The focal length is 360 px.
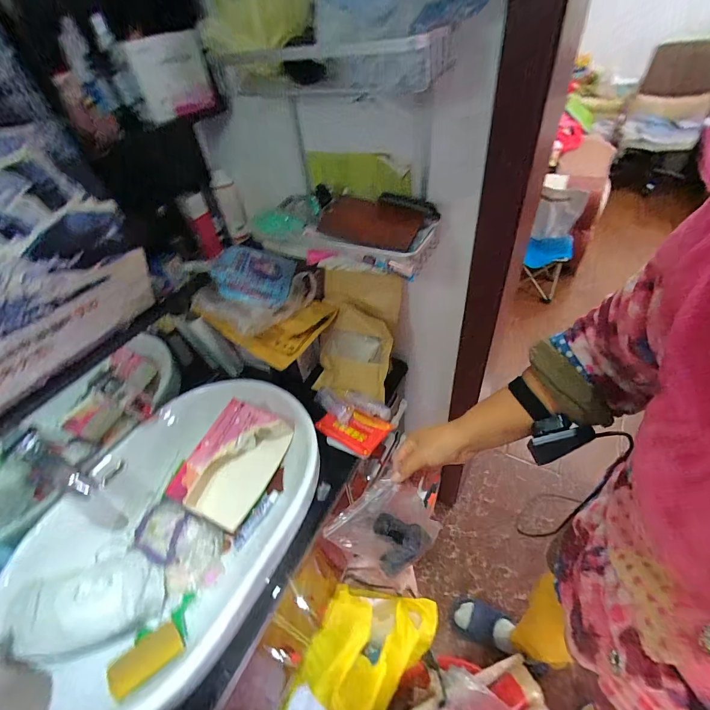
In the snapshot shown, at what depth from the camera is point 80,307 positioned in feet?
1.92

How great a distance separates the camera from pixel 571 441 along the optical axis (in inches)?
16.84

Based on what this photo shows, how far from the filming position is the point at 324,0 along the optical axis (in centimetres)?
38.4

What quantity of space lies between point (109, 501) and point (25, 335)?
1.232ft

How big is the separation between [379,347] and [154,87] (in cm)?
61.2

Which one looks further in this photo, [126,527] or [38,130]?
[126,527]

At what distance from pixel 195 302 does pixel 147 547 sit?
474mm

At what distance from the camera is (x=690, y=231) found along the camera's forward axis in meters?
0.24

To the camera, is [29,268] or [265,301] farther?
[265,301]

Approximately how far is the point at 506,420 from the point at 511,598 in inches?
41.27

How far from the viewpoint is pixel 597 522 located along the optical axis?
441 mm

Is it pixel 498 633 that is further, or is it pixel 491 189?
pixel 498 633

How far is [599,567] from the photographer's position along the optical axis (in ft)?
1.36

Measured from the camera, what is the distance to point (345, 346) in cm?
82.9

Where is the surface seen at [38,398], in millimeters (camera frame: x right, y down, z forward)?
(-527, 72, 603)

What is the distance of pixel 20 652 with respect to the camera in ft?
1.74

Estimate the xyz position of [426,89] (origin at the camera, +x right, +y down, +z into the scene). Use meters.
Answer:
(0.089, -0.330, 0.450)

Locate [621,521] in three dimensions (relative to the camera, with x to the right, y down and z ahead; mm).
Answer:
(254, 159, 346)

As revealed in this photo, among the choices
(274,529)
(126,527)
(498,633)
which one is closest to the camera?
(274,529)

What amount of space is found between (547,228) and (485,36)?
2050 millimetres

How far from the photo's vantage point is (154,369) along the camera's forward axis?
97.3 cm

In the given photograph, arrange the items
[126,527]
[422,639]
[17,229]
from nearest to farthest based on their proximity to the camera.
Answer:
[17,229] < [126,527] < [422,639]

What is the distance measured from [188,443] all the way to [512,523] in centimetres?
119.5
